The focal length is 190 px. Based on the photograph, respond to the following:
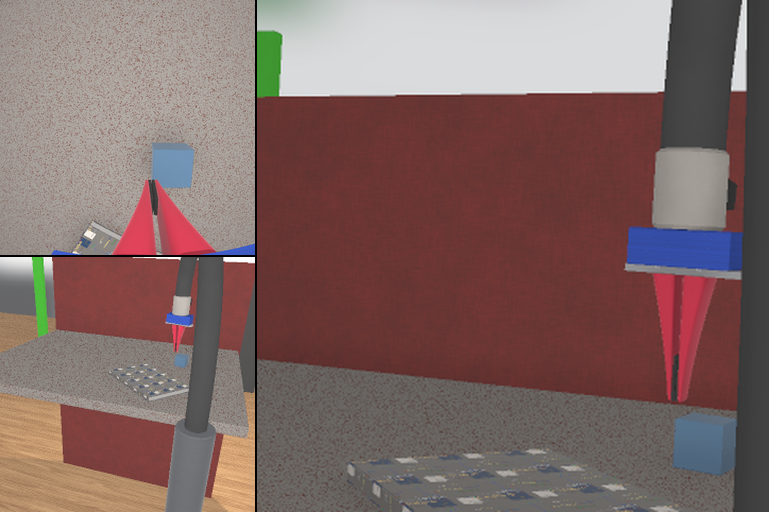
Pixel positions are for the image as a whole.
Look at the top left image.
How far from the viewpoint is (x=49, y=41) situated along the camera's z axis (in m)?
0.206

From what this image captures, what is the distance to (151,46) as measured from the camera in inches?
7.75

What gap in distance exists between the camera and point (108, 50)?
0.201m

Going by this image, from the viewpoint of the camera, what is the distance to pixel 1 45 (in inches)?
8.38

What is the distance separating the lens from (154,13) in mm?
193

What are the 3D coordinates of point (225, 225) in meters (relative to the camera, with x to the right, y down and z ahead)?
(0.134, 0.137, 0.207)

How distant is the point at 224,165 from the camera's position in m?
0.201

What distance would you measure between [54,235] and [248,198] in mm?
284

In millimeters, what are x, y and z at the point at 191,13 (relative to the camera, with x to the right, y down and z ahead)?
(76, -140, 188)

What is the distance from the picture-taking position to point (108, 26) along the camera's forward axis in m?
0.199

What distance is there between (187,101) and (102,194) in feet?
0.493

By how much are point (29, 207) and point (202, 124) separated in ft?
0.856

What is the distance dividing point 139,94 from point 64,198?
16.3 centimetres

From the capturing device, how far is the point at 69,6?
20.0 cm
